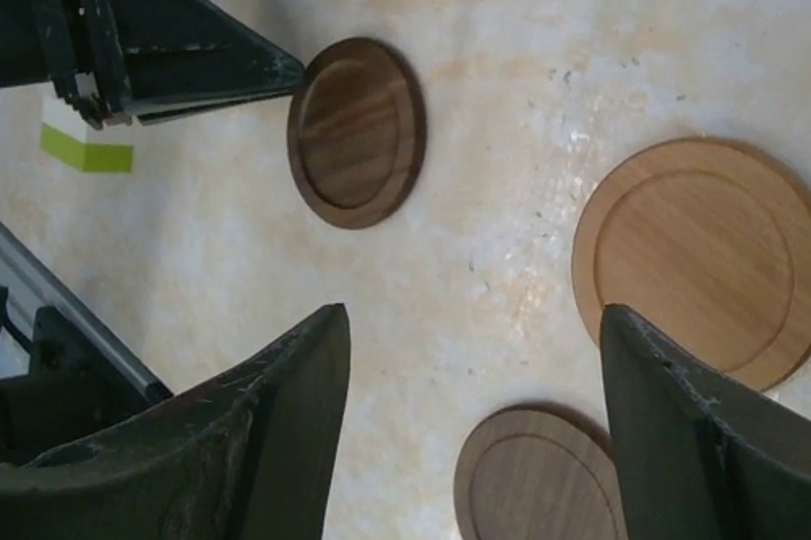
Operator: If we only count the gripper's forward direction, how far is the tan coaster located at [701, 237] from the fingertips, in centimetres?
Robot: 6.7 cm
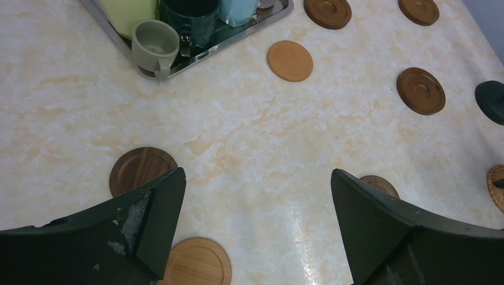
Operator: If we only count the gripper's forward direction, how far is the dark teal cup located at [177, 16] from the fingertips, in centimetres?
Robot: 28.8 cm
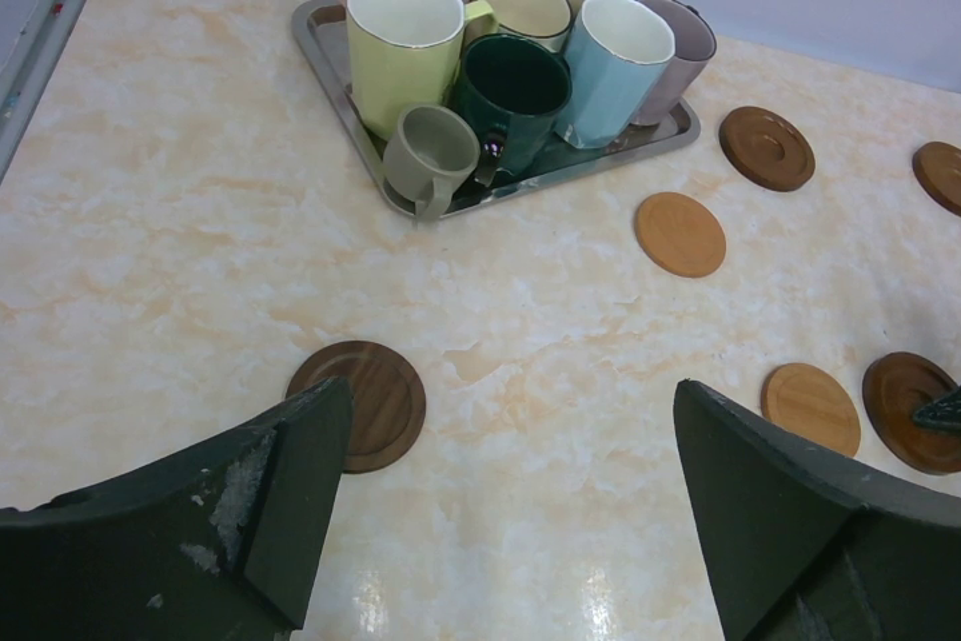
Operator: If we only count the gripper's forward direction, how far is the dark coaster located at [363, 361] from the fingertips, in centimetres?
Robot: 15.0 cm
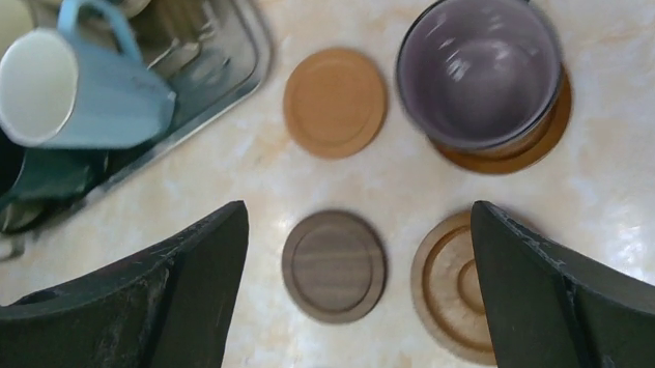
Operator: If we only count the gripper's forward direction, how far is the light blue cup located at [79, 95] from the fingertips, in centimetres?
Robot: 14.8 cm
